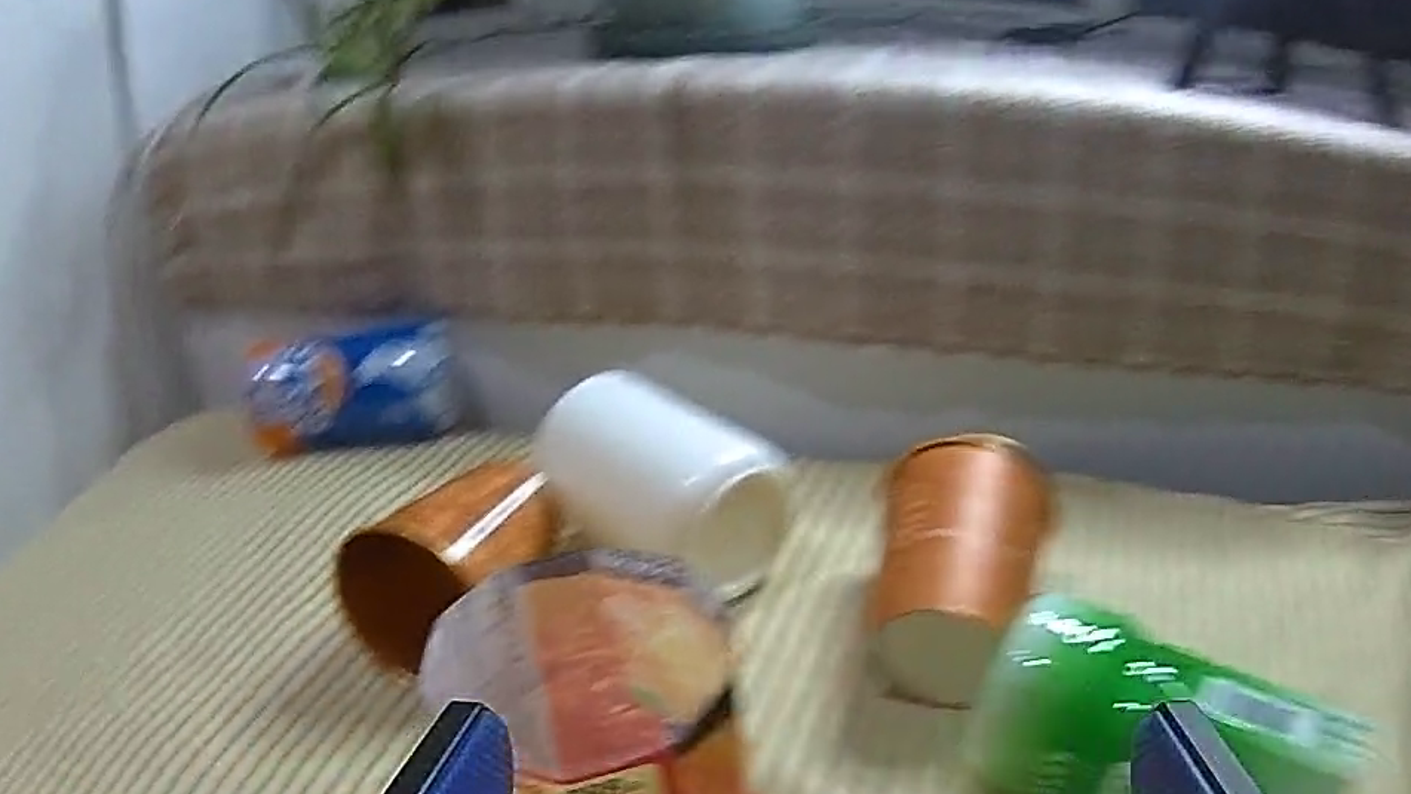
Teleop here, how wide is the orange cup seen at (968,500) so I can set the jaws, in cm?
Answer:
5.4
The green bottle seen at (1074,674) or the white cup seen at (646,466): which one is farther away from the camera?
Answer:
white cup
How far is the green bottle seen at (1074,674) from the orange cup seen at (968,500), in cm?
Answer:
9.2
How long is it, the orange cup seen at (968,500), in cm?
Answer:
10.3
